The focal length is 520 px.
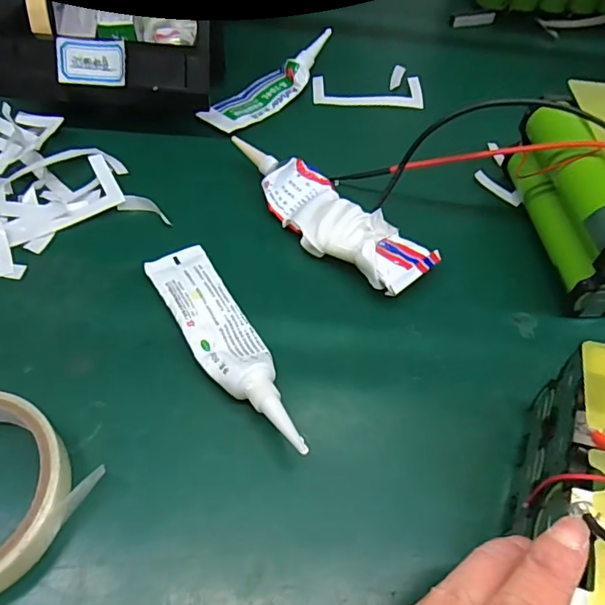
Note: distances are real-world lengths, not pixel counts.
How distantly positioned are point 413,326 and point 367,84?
262 millimetres

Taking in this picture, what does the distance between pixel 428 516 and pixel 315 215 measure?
7.52 inches

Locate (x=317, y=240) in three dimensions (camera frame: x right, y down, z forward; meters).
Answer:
(0.010, -0.040, 0.334)

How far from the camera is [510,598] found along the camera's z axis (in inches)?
6.40

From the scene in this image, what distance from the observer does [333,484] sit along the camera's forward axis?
0.260m

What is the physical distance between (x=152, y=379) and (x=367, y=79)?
0.345 m

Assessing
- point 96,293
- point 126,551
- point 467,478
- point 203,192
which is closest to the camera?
point 126,551

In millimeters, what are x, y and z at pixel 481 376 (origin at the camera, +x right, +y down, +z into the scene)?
(104, 43, 302)

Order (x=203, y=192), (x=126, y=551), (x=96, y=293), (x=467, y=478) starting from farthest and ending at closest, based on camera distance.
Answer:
(x=203, y=192), (x=96, y=293), (x=467, y=478), (x=126, y=551)

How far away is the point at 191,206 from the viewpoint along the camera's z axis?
0.361m

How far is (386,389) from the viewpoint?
0.968 ft

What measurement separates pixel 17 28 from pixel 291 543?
0.384 metres

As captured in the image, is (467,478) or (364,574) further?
(467,478)

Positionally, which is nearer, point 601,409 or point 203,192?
point 601,409

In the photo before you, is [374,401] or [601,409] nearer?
[601,409]

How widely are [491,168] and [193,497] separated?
0.320 m

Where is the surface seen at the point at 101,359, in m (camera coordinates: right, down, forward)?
(-0.113, 0.032, 0.290)

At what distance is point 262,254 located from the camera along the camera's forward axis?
34.1cm

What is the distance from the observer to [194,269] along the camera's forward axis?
322 mm

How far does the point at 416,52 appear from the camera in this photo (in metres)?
0.509

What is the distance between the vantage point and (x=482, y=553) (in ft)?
0.626

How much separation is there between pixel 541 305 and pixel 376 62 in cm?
29.1

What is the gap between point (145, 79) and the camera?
0.371 m
